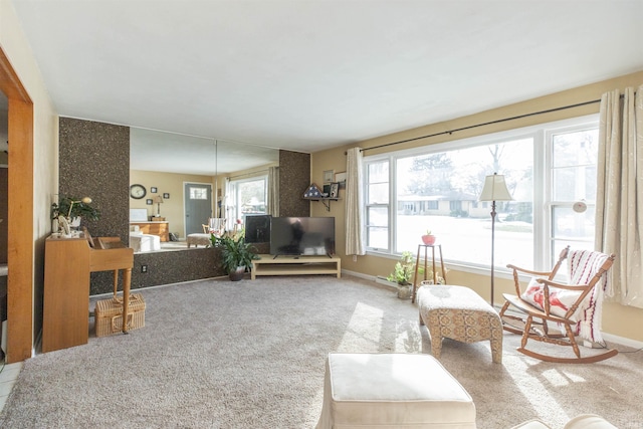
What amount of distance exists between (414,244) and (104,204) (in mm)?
4331

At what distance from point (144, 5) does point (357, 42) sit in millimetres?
1325

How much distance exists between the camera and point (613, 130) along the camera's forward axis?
8.51 ft

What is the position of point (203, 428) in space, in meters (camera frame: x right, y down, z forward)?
(-0.61, 1.11, 1.59)

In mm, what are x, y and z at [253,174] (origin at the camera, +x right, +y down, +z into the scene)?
(-1240, -735, 5625)

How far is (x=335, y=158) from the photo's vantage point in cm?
569

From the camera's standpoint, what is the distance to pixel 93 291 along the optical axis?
4055mm

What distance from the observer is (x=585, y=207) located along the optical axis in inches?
114

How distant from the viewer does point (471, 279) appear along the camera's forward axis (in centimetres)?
378

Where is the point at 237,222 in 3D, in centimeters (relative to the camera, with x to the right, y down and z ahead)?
(-148, 14, 543)

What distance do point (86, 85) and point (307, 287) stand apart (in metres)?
3.46

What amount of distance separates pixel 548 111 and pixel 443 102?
1.00 meters

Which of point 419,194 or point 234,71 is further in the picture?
point 419,194

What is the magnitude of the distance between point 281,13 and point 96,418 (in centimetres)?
252

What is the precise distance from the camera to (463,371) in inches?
86.3

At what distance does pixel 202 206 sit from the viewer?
502 centimetres

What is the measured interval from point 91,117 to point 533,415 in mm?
5199

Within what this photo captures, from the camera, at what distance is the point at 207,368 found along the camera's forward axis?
221cm

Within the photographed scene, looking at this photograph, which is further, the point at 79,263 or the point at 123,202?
the point at 123,202

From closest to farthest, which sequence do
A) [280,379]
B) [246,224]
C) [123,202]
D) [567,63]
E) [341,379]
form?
[341,379] → [280,379] → [567,63] → [123,202] → [246,224]

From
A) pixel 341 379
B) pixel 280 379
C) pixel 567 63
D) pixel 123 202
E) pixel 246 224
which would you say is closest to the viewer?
pixel 341 379

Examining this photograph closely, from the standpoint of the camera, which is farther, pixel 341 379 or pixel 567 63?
pixel 567 63

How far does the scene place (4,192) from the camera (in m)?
4.58
